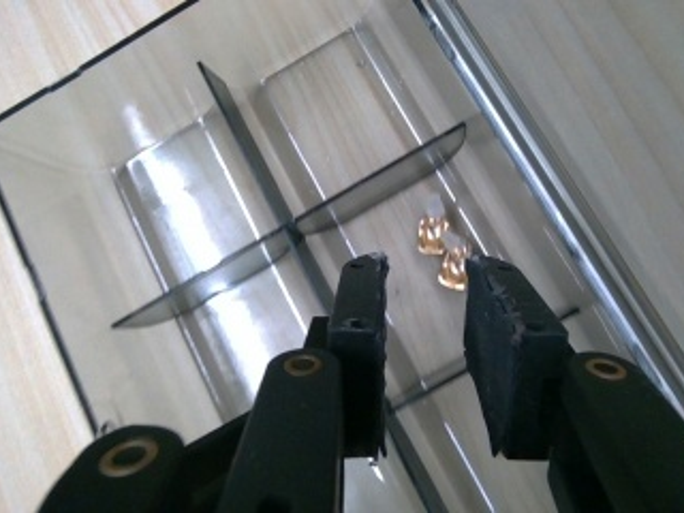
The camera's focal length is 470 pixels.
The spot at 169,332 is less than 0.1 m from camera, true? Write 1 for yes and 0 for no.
0
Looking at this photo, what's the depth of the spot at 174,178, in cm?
The camera is 17.1 cm from the spot at 174,178.
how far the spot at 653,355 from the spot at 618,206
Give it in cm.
It's about 6.0 cm.
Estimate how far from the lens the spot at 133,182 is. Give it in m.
The spot at 133,182 sits about 0.174 m away.
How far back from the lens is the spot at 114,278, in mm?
About 172 mm from the camera.
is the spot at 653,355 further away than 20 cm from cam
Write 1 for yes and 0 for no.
0
